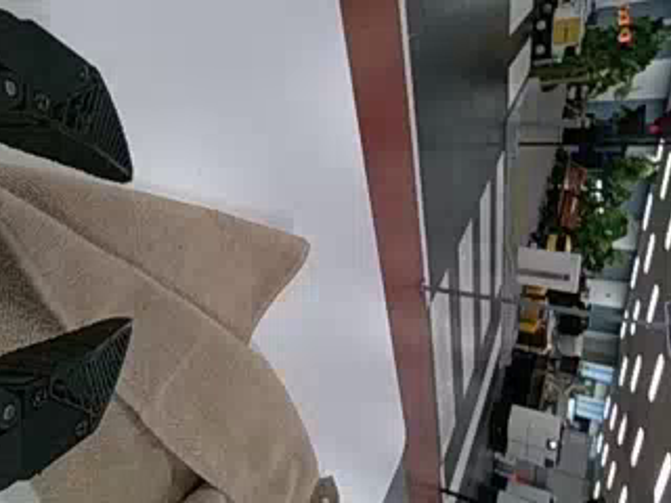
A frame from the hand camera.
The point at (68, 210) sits 24 cm from the camera.
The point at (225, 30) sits 34 cm from the camera.
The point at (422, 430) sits 427 cm from the camera.
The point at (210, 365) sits 34 cm from the camera.
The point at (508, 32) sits 576 cm from the camera.
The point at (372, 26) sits 242 cm from the camera.
